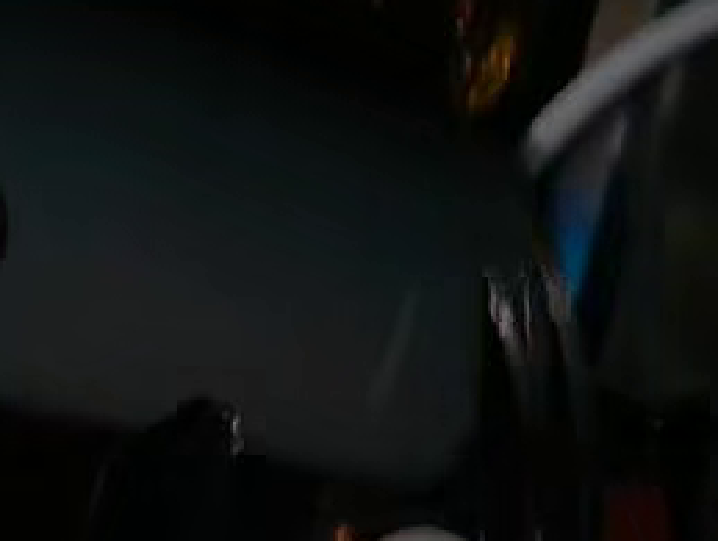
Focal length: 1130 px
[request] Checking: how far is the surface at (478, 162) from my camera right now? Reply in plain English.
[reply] Its depth is about 32.8 centimeters.
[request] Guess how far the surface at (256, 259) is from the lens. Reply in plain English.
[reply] Somewhere near 29.4 centimeters.
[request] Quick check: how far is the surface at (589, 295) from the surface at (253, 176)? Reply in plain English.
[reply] I'd say 11.3 centimeters.
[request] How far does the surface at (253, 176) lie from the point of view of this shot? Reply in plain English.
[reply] The surface at (253, 176) sits about 29.5 centimeters away.
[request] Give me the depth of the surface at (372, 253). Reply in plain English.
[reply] Roughly 30.5 centimeters.
